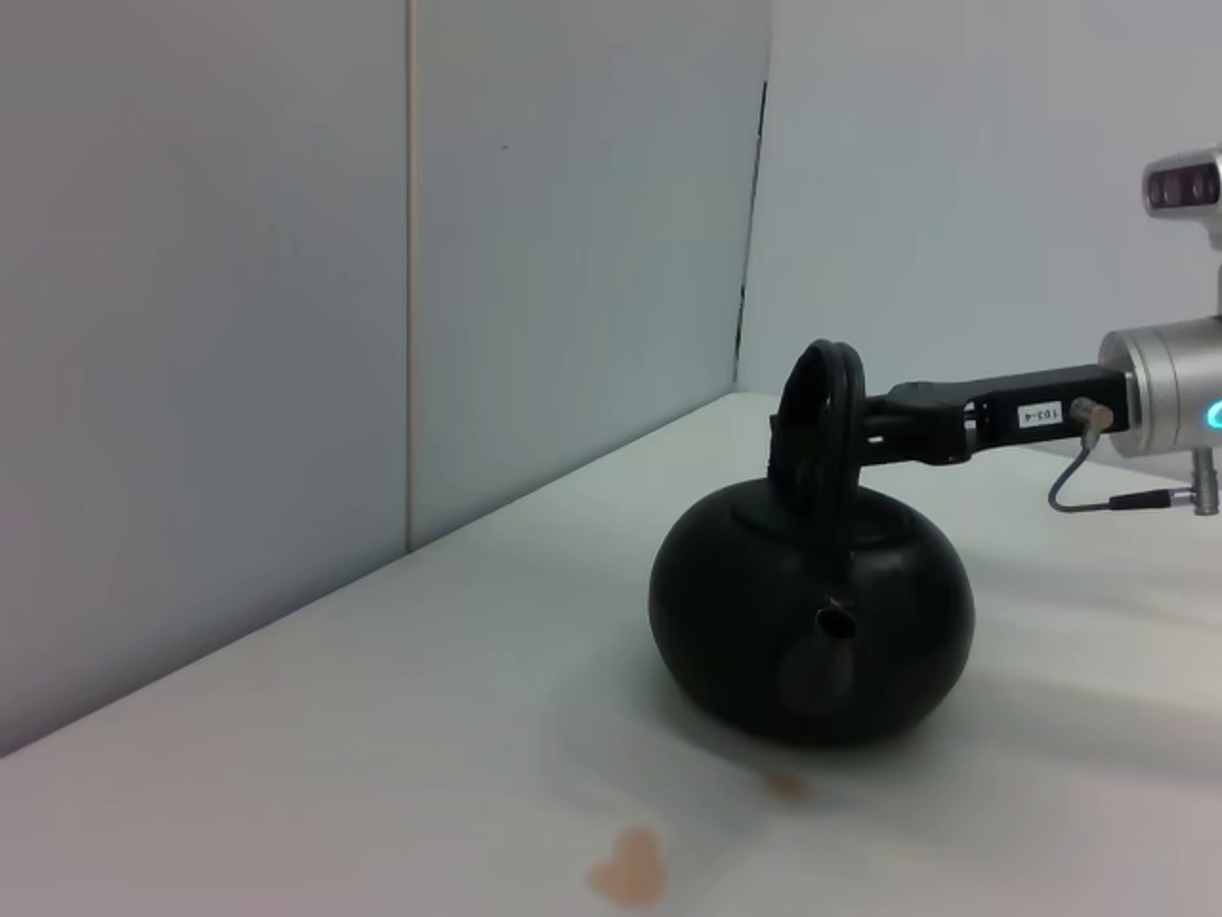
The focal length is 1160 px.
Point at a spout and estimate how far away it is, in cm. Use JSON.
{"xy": [816, 669], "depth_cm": 42.5}
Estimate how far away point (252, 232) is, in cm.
48.7
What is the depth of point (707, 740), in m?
0.473
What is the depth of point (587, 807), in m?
0.427
